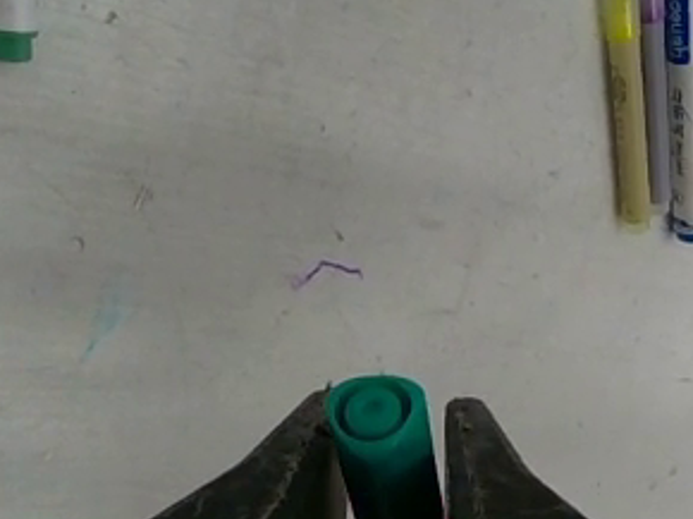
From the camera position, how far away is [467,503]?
9.6 cm

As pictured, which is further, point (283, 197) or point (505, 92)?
point (505, 92)

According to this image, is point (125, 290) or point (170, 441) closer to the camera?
point (125, 290)

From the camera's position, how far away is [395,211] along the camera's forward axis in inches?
11.90

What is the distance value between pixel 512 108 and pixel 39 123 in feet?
0.521

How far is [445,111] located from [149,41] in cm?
10.2

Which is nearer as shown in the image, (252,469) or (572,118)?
(252,469)

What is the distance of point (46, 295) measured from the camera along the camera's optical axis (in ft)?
0.791

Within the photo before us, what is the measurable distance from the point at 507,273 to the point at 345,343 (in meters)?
0.074

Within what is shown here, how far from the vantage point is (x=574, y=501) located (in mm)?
416

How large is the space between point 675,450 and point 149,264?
12.27 inches

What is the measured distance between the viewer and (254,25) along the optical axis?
9.97 inches

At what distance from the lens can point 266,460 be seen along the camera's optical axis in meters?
0.113

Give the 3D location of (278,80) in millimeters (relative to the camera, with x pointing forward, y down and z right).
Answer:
(263, -49, -18)

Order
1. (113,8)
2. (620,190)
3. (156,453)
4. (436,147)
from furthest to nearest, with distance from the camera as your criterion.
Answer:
(620,190), (436,147), (156,453), (113,8)

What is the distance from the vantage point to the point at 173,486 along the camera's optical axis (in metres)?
0.281

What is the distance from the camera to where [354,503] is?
0.398ft

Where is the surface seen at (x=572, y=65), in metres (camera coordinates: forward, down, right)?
(0.331, -0.068, 0.080)

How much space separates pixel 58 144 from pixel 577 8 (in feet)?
0.605

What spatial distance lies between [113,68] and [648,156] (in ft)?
0.713

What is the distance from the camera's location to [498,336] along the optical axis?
350 millimetres

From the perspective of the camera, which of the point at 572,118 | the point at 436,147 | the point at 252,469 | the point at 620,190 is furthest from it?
the point at 620,190

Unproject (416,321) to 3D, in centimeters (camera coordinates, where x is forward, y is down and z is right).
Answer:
(32.2, 2.1, 2.5)
